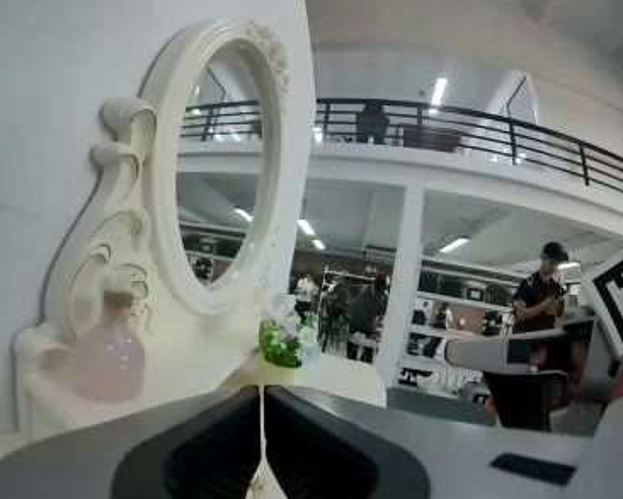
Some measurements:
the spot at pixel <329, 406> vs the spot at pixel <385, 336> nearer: the spot at pixel <329, 406>
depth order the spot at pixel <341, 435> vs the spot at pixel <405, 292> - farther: the spot at pixel <405, 292>
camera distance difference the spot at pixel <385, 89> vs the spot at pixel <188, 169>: 3.76 m
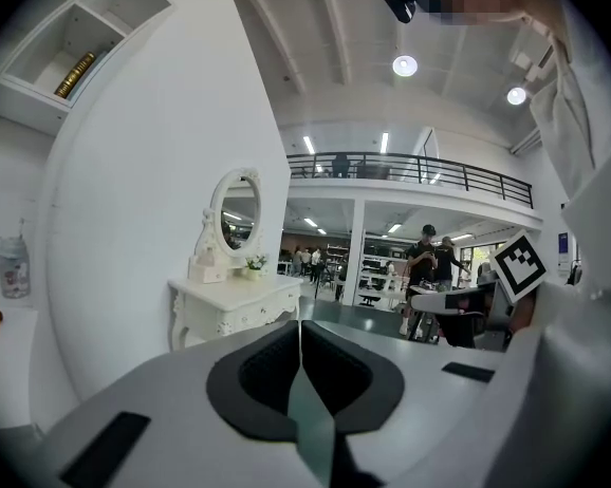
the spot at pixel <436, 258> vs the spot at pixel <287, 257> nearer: the spot at pixel <436, 258>
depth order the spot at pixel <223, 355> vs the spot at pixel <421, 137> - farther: the spot at pixel <421, 137>
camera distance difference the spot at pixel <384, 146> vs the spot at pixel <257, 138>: 2.93 m
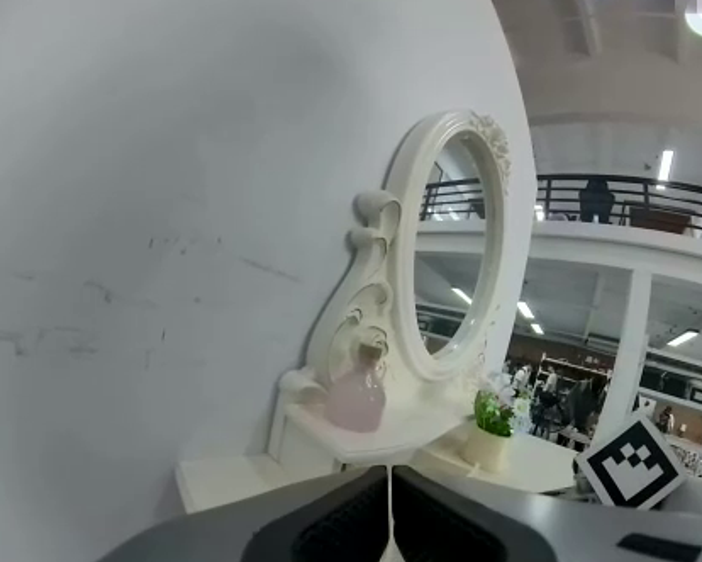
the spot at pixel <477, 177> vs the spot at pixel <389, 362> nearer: the spot at pixel <389, 362>
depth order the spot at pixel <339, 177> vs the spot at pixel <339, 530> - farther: the spot at pixel <339, 177>
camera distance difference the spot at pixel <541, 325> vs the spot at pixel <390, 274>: 3.07 m
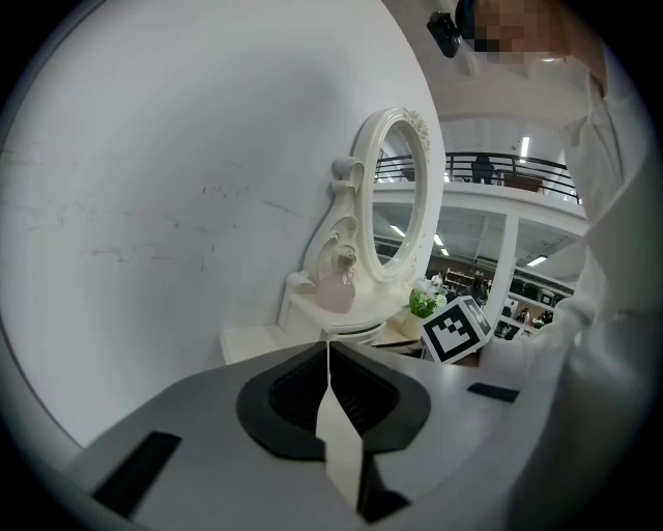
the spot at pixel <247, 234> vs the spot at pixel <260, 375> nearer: the spot at pixel <260, 375>
